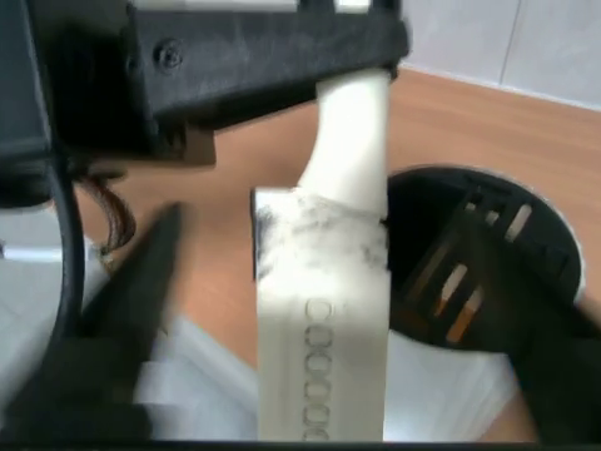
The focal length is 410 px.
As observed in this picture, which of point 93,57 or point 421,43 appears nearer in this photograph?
point 93,57

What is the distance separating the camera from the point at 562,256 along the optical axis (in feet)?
0.81

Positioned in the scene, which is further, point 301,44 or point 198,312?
point 198,312

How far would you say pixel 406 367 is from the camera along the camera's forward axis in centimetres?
23.9

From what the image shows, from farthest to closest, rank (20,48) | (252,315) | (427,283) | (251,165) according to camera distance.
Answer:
(251,165) → (252,315) → (427,283) → (20,48)

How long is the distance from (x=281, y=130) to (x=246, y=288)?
343 mm

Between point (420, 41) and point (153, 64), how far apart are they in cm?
72.0

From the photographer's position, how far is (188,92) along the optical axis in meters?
0.12

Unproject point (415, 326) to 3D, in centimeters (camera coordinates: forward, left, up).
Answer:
(23.0, -6.4, -5.6)

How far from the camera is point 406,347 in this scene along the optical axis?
22.7cm

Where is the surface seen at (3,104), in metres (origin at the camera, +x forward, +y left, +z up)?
(0.109, 0.081, 0.033)

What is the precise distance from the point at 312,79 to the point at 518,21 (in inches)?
25.24

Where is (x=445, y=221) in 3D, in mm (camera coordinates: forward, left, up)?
(279, -98, 3)

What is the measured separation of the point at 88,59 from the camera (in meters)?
0.13

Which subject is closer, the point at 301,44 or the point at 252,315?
the point at 301,44

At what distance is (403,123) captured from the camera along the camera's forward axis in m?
0.69

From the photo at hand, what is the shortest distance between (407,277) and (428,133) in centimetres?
46.6

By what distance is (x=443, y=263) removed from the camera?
0.26 meters

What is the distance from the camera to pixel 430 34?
0.71m

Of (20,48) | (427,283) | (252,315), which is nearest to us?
(20,48)

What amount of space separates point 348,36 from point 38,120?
0.308 feet

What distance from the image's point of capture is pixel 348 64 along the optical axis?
12.9 cm

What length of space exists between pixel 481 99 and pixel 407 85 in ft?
0.44
